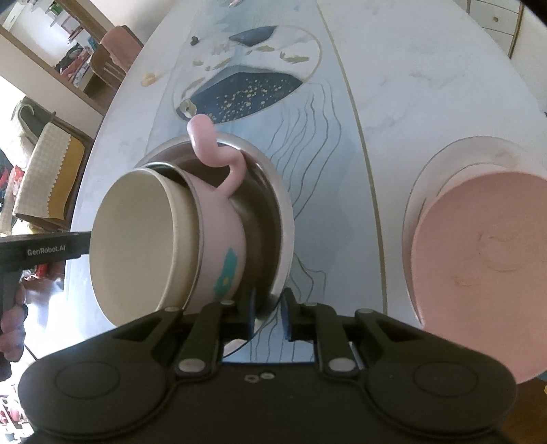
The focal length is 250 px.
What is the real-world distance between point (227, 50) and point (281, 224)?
1.260 ft

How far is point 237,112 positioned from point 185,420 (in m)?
0.320

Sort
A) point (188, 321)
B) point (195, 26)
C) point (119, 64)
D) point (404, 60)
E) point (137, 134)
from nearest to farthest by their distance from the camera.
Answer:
point (188, 321) → point (404, 60) → point (137, 134) → point (195, 26) → point (119, 64)

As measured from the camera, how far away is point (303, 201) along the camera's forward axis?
233 millimetres

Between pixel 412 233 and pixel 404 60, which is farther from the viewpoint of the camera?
pixel 404 60

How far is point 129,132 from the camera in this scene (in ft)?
1.223

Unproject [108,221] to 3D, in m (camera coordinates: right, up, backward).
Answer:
(-0.115, 0.008, -0.157)

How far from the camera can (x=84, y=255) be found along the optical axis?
327mm

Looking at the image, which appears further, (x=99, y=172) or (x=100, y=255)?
(x=99, y=172)

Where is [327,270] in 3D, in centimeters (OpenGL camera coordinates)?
(4.9, -3.2, -20.9)

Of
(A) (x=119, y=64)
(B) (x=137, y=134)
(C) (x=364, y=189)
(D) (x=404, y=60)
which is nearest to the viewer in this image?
(C) (x=364, y=189)

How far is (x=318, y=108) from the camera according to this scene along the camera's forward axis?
0.847 feet

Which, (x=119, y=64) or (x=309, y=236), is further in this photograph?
(x=119, y=64)

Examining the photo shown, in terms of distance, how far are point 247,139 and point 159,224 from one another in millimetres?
165

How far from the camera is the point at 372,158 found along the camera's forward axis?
222mm

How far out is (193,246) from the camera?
12.6 cm

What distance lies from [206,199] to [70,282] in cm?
36.9

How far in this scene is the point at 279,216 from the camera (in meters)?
0.150

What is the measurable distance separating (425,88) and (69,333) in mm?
619

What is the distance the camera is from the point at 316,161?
24.0cm

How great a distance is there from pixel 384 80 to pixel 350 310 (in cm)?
26.0

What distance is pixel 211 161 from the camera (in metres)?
0.147

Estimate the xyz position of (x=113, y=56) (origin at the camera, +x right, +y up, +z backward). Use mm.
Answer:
(-717, 815, -799)
